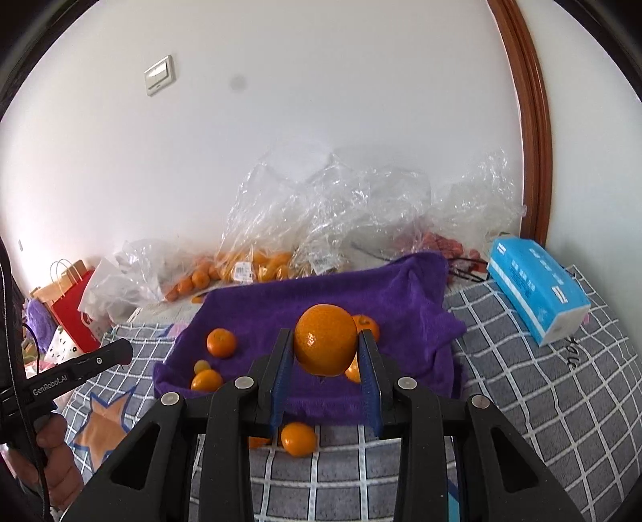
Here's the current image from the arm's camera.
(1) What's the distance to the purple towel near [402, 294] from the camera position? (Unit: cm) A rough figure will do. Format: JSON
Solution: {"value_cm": 32}
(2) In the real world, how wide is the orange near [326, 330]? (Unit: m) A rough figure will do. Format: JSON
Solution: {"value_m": 0.03}
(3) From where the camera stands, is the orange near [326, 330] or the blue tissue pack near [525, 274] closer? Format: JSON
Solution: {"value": "orange"}
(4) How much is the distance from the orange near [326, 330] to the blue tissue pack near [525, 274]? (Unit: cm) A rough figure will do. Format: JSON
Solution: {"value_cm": 27}
